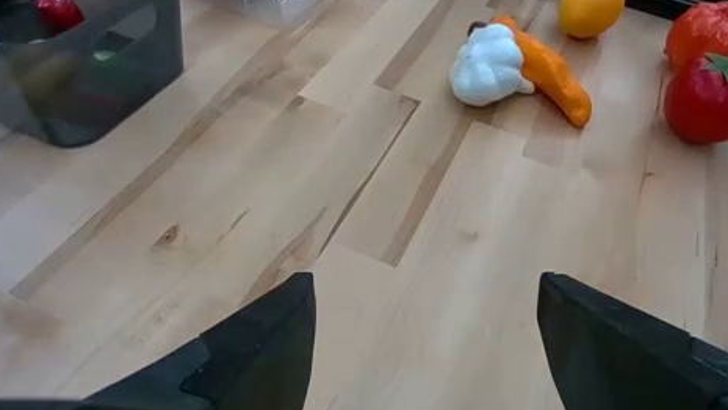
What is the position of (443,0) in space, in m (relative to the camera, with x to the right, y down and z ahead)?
(0.082, -0.208, 0.513)

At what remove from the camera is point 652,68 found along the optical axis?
18.24 inches

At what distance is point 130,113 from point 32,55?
0.285 feet

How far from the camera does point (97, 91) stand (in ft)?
1.068

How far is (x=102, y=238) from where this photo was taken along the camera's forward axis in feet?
0.968

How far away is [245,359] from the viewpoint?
6.9cm

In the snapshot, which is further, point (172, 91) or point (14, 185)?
point (172, 91)

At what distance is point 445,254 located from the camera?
30.7 centimetres

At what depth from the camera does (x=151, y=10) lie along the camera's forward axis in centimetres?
33.9

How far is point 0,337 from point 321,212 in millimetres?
177

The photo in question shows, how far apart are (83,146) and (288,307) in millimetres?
312

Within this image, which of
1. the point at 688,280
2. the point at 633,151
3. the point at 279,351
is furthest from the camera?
the point at 633,151

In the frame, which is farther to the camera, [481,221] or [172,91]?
[172,91]

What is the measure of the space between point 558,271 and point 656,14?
1.288 feet

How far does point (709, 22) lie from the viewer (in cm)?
42.6

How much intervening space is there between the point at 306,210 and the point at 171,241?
8.1 centimetres

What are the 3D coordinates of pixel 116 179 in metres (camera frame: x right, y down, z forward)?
(-0.156, -0.016, 0.325)

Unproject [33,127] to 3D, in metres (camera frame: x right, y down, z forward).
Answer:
(-0.210, -0.049, 0.329)

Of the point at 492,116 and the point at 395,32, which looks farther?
the point at 395,32

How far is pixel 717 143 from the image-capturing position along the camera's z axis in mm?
399

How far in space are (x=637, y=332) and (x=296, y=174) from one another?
0.281m

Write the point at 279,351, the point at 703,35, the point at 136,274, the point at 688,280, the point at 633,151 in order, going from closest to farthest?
the point at 279,351, the point at 136,274, the point at 688,280, the point at 633,151, the point at 703,35

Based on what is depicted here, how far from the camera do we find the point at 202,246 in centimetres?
29.7
